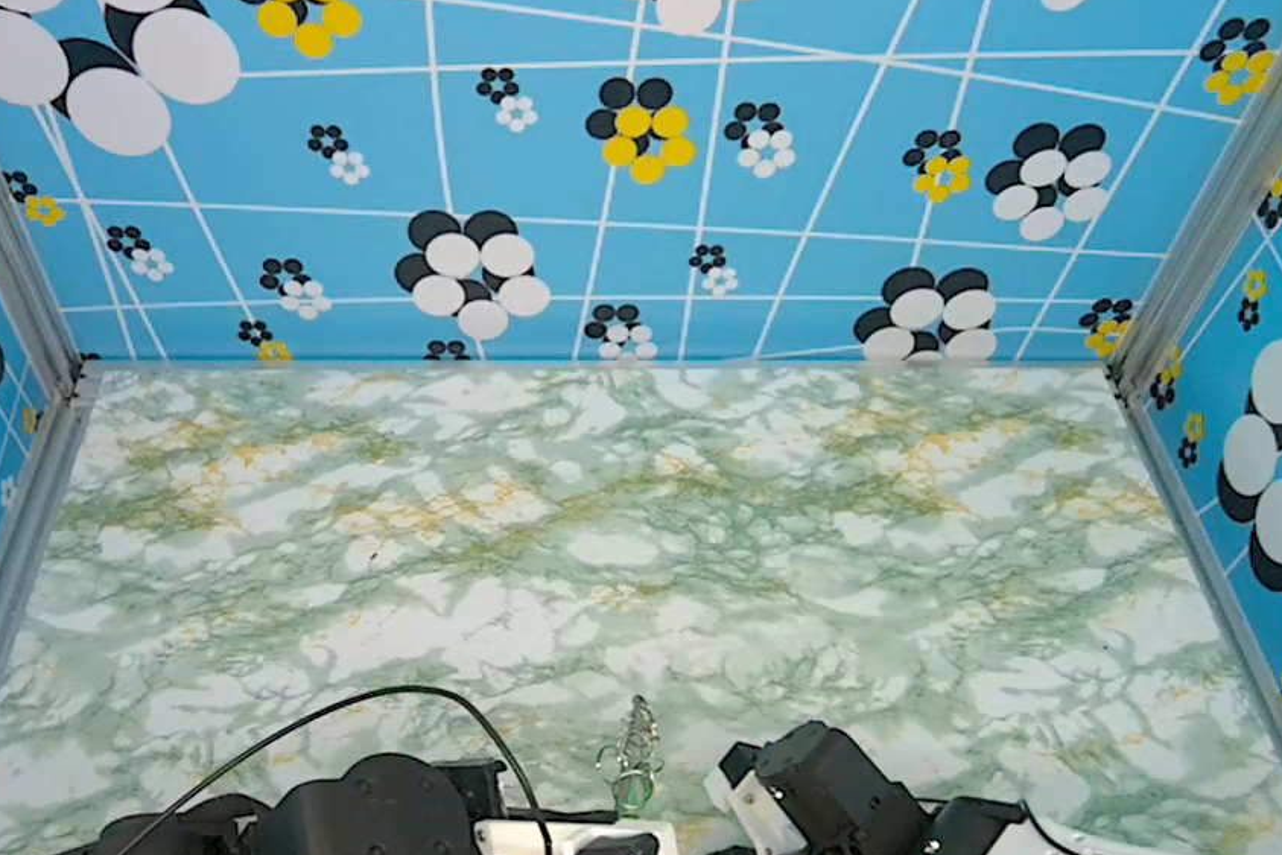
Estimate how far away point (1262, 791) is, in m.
0.918
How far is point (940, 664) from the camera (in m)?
0.995
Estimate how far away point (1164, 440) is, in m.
1.212
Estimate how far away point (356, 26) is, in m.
0.966
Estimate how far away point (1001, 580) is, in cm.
104.7
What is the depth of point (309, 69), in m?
0.992
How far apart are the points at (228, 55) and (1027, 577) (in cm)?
86.6
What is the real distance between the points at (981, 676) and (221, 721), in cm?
66.6
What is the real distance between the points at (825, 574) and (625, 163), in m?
0.437
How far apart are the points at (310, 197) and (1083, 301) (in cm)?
81.6
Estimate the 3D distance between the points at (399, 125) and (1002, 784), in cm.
78.3
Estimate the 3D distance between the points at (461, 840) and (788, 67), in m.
0.794
